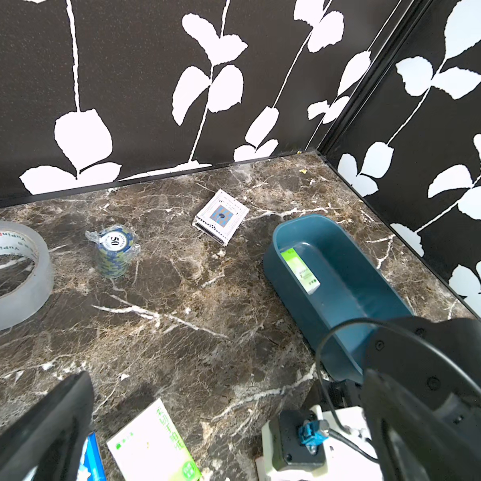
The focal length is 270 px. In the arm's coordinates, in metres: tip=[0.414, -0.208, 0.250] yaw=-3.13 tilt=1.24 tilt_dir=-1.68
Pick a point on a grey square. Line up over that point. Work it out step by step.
Grey square: at (220, 216)
Where the gripper would land: (156, 455)
Error right in the picture ≈ 0.049 m
Error up in the picture ≈ 0.300 m
Picture right, in the arm's axes = (cos(yaw), sin(yaw)) = (cos(-3.13), sin(-3.13)) = (-1.000, -0.012)
Picture up, in the arm's axes = (-sin(yaw), cos(yaw)) = (0.012, -1.000)
Move = error right × picture right + error up × picture up = 0.049 × (-1.000, -0.012) + 0.300 × (0.012, -1.000) = (-0.045, -0.301) m
New position = tip + move = (0.414, -0.208) + (-0.045, -0.301) = (0.369, -0.509) m
Length of the move = √((-0.045)² + (-0.301)²) = 0.304 m
Lined up to begin with (within 0.02 m)? 0.304 ≥ 0.02, so no
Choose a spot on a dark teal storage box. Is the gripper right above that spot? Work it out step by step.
Dark teal storage box: at (345, 254)
Where the gripper would land: (156, 455)
Error right in the picture ≈ 0.276 m
Error up in the picture ≈ 0.269 m
Picture right, in the arm's axes = (cos(yaw), sin(yaw)) = (cos(-3.13), sin(-3.13)) = (-1.000, -0.012)
Picture up, in the arm's axes = (-sin(yaw), cos(yaw)) = (0.012, -1.000)
Move = error right × picture right + error up × picture up = 0.276 × (-1.000, -0.012) + 0.269 × (0.012, -1.000) = (-0.273, -0.272) m
New position = tip + move = (0.414, -0.208) + (-0.273, -0.272) = (0.141, -0.480) m
Length of the move = √((-0.273)² + (-0.272)²) = 0.385 m
Lined up (within 0.02 m)? 0.385 ≥ 0.02, so no
